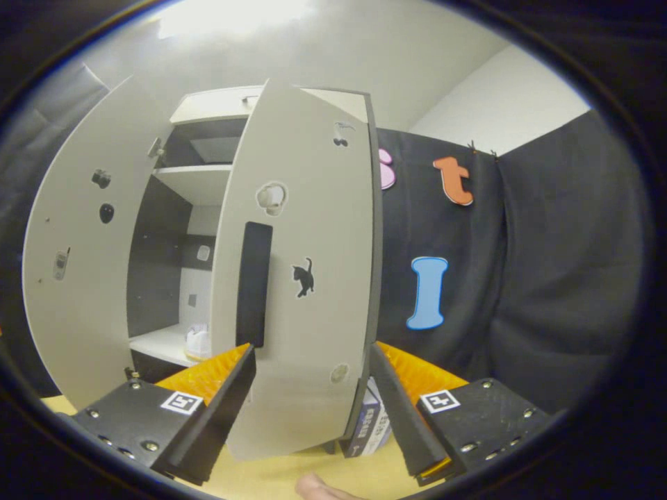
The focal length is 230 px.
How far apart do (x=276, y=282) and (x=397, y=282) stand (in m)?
0.603

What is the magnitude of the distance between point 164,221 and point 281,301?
0.454 metres

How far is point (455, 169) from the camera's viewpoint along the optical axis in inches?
34.63

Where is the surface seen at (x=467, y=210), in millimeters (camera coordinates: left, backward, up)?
(-597, -849, 198)

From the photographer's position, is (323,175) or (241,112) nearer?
(323,175)

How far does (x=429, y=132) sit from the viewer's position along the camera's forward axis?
1657 millimetres

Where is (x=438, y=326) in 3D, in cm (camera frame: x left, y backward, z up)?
(-42.4, -77.2, -33.7)

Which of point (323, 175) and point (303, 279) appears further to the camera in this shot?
point (323, 175)

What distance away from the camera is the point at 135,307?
1.091 feet

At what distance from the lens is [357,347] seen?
333mm

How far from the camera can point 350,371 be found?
31.9cm

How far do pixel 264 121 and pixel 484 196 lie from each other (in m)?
1.022

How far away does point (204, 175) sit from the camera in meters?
0.424

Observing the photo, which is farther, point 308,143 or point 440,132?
point 440,132

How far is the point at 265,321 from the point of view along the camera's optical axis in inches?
9.90

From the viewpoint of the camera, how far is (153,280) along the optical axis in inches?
16.54

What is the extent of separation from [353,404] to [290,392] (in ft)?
0.476

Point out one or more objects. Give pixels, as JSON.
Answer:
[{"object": "small box", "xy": [370, 423]}]
